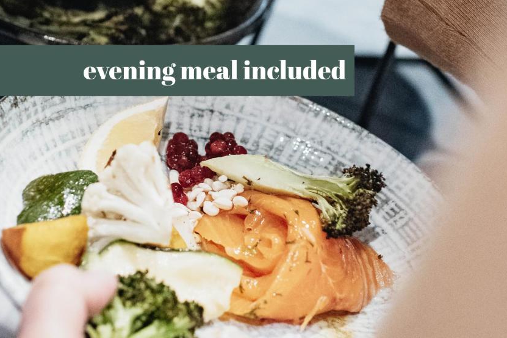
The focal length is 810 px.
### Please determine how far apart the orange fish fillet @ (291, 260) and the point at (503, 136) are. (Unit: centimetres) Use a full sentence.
Measured in 3D, the distance from the orange fish fillet @ (291, 260) to the point at (503, 136) is 19.9 cm.

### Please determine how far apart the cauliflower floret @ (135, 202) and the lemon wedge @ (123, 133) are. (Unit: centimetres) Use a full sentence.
Measured in 3D, the distance from the cauliflower floret @ (135, 202) to the lemon wedge @ (123, 133) is 5.5 cm.

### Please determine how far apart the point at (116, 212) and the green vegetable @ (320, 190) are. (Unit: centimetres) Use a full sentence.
Measured in 3D, the distance from the point at (116, 212) to the green vegetable @ (320, 190) is 10.6 cm.

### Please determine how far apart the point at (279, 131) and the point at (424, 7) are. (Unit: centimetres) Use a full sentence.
Measured in 3D, the distance from the point at (279, 131) to the point at (424, 7) is 10.3 cm.

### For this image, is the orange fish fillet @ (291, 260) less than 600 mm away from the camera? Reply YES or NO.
YES.

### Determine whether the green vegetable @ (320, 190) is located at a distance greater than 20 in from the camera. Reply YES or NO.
NO.

